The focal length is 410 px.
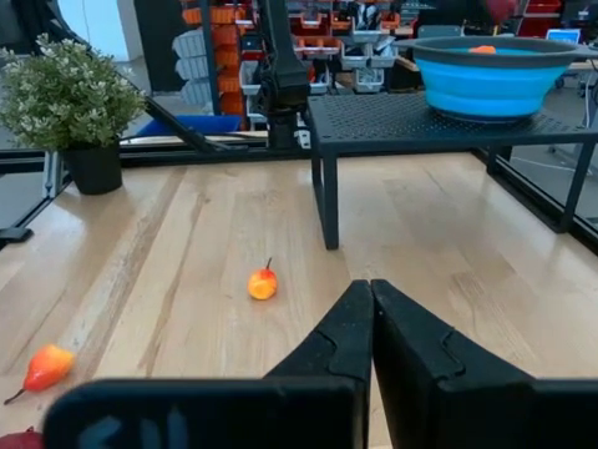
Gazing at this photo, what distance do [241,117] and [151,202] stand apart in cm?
207.6

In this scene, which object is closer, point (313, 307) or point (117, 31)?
point (313, 307)

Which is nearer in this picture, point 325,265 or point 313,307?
point 313,307

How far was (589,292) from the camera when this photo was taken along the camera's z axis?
39.8 centimetres

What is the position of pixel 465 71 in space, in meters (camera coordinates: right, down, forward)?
(0.183, -0.168, 0.427)

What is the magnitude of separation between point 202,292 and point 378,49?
2.117 metres

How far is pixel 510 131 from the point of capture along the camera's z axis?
441 millimetres

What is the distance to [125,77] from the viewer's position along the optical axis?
611 millimetres

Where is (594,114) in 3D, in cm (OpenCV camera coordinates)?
(201.8, -75.3, 256.7)

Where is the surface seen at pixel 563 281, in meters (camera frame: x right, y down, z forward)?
(0.290, 0.062, 0.416)

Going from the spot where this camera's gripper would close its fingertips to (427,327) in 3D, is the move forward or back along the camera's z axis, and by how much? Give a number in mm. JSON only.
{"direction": "back", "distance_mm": 35}

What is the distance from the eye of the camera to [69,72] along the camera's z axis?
0.536 m

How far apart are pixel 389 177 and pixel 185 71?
2469mm

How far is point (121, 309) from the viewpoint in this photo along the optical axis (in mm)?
412

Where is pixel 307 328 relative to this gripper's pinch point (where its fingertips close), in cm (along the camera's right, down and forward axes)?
(-1.0, 7.9, 26.8)

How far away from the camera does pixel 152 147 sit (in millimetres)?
777

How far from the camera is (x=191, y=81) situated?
278.2cm

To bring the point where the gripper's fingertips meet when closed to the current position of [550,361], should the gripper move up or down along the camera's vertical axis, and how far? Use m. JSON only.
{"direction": "down", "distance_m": 0.099}

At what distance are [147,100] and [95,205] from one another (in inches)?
7.51

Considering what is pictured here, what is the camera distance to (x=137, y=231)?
54.5 cm

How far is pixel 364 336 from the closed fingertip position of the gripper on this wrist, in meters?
0.038

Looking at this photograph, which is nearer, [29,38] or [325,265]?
[325,265]

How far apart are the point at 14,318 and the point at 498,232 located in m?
0.554

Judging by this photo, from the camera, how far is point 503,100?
435 millimetres

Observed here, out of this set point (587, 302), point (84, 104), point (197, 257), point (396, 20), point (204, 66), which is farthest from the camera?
point (204, 66)

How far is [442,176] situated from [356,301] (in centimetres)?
63.6

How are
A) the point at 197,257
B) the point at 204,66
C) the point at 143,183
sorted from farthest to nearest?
the point at 204,66 > the point at 143,183 > the point at 197,257
